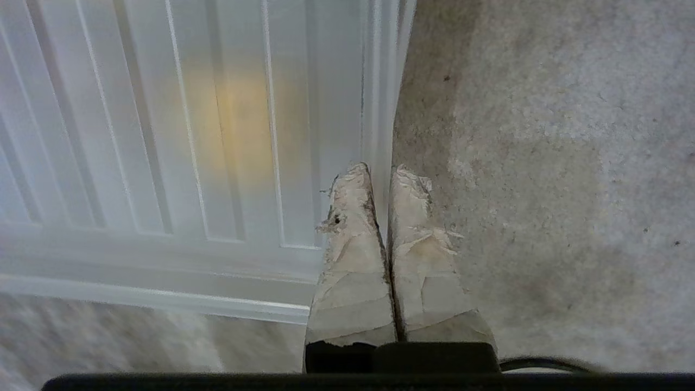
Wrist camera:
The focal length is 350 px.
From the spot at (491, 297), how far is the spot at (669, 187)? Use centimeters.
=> 11.6 centimeters.
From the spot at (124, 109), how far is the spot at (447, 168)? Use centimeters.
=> 19.8 centimeters.
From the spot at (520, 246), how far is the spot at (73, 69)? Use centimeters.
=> 28.8 centimeters.
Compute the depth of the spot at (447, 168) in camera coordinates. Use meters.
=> 0.198 meters.
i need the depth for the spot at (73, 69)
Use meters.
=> 0.204 meters.
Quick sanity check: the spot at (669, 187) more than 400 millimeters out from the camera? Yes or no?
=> No.
